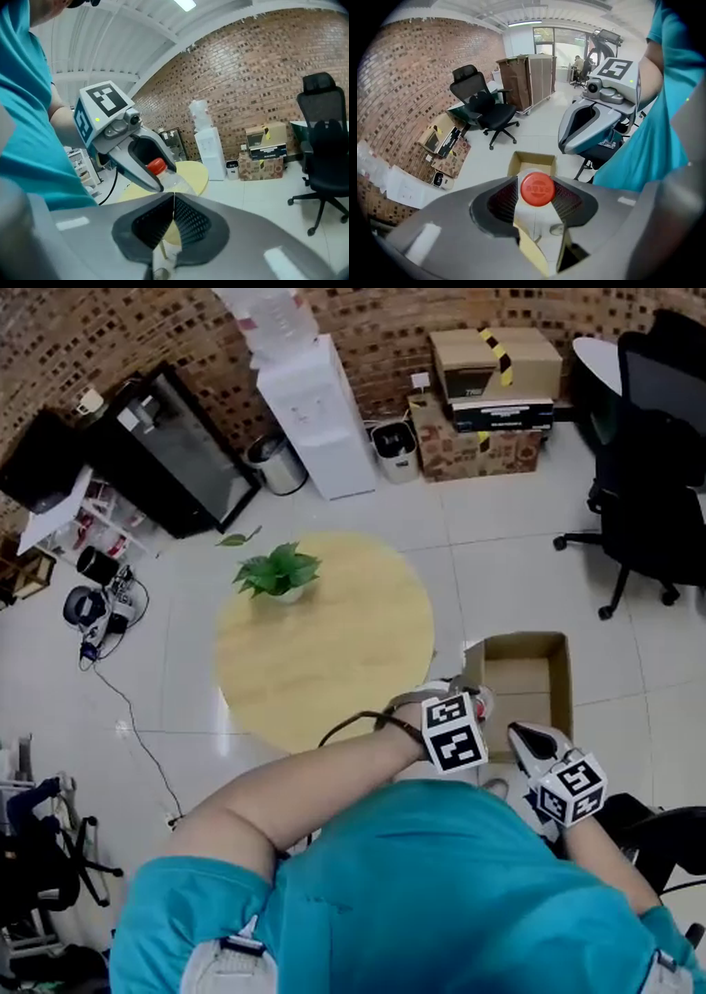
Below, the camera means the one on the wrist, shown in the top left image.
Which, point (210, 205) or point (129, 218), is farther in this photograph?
point (210, 205)

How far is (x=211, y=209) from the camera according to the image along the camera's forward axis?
0.07 metres

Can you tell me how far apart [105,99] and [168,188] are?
16.8 centimetres

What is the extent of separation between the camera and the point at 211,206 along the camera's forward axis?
2.86 inches

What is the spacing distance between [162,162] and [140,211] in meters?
0.09

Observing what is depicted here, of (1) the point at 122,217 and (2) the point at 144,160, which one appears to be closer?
(1) the point at 122,217

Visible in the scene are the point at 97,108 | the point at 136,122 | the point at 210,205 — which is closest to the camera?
the point at 210,205

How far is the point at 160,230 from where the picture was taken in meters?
0.08

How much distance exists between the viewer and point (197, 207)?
71 millimetres

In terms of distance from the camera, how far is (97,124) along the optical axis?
0.342 ft

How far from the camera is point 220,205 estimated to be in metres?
0.08

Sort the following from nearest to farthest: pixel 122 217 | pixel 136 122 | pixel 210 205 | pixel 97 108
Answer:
pixel 122 217, pixel 210 205, pixel 97 108, pixel 136 122

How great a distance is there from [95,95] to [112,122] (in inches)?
1.91

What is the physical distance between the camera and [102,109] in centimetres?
11.7

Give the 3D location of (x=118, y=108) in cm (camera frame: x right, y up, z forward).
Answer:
(-8.9, 5.1, 13.9)

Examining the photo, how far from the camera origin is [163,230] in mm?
81

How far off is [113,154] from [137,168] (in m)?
0.04

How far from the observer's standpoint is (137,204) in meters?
0.08

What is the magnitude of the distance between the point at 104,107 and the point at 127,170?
0.319ft

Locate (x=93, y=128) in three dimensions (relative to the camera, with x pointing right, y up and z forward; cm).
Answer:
(-10.5, 1.6, 10.3)

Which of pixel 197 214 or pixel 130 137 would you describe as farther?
pixel 130 137

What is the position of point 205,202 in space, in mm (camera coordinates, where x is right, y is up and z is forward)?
(31, -62, 82)
